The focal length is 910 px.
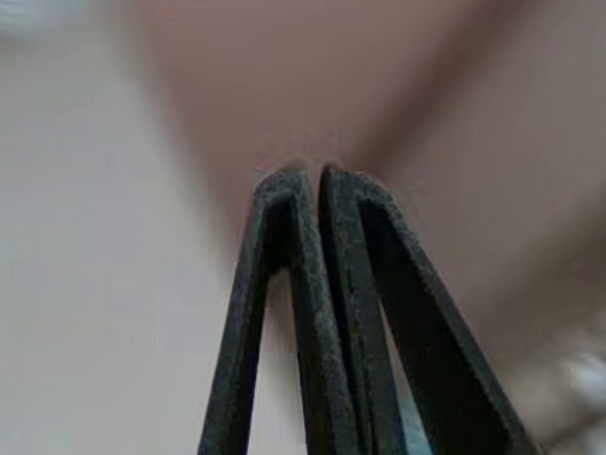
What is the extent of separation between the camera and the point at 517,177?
0.814 metres

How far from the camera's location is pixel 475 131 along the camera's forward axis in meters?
0.829

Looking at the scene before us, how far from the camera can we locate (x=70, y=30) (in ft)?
1.621

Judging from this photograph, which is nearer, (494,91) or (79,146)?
(79,146)

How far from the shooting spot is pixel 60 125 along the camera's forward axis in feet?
1.511

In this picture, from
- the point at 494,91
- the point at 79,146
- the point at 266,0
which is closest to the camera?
the point at 79,146

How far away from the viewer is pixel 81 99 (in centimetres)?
47.3

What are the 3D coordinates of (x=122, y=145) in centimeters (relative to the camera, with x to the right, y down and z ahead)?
(-9.4, -4.3, 46.9)

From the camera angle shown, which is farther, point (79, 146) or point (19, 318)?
point (79, 146)

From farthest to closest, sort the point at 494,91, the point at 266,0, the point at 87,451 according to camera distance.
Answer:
the point at 494,91 > the point at 266,0 > the point at 87,451

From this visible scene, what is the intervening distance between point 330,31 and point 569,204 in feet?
0.851

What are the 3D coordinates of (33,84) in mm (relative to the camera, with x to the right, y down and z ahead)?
(-140, -74, 465)

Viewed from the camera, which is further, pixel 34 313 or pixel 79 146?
pixel 79 146

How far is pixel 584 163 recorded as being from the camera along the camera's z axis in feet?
2.526

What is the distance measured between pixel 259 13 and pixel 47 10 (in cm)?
23.0

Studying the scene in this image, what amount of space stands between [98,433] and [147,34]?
302 millimetres

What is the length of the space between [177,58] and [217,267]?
0.223 meters

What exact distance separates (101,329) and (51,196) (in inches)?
2.89

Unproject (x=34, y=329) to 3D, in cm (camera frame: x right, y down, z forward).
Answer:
(-11.9, 4.5, 39.7)

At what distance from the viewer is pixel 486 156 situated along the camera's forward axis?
827mm

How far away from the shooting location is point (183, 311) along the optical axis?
43.4 cm

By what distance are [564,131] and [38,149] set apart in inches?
18.86

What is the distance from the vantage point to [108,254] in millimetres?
432
